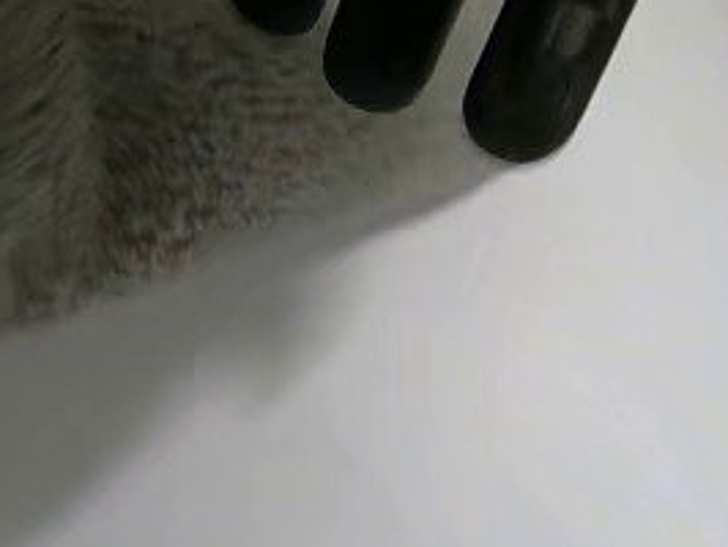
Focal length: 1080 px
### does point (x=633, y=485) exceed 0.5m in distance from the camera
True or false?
false

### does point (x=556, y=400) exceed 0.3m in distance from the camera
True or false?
false

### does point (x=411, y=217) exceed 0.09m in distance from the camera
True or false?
true

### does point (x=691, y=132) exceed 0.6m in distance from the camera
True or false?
false

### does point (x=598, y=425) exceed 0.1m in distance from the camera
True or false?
true

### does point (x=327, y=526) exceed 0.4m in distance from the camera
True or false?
false

